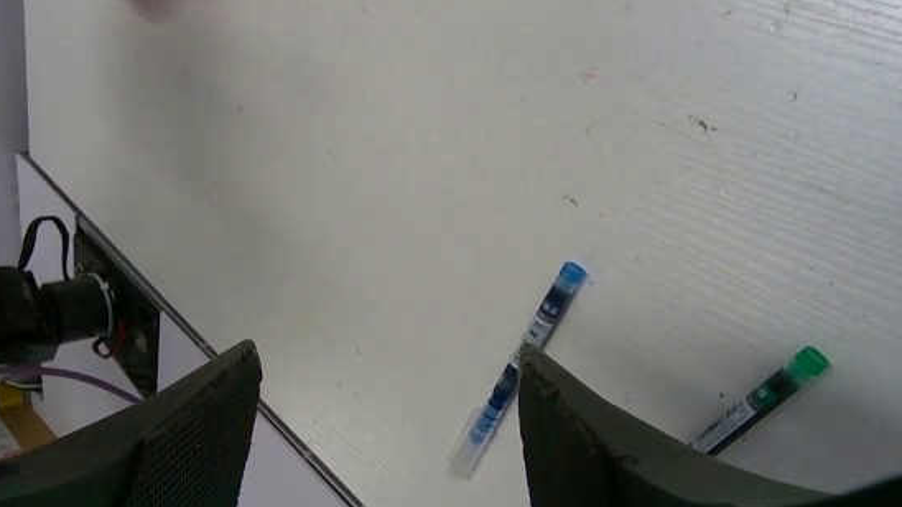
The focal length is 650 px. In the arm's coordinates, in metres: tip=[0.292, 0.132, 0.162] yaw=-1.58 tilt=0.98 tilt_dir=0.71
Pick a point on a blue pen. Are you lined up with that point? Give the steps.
Blue pen: pixel (474, 438)
Spot straight below the gripper: (665, 268)
Error right in the picture ≈ -0.092 m
Error up in the picture ≈ -0.103 m
Picture right, in the arm's axes = (cos(yaw), sin(yaw)) = (cos(-1.58), sin(-1.58)) = (-0.009, -1.000)
Picture up, in the arm's axes = (-sin(yaw), cos(yaw)) = (1.000, -0.009)
Move = error right · picture right + error up · picture up = -0.092 · (-0.009, -1.000) + (-0.103) · (1.000, -0.009) = (-0.102, 0.093) m
Target = tip + move = (0.292, 0.132) + (-0.102, 0.093) = (0.190, 0.225) m
Length of the move = √((-0.102)² + 0.093²) = 0.138 m
Lined up (within 0.02 m)? 0.138 ≥ 0.02, so no
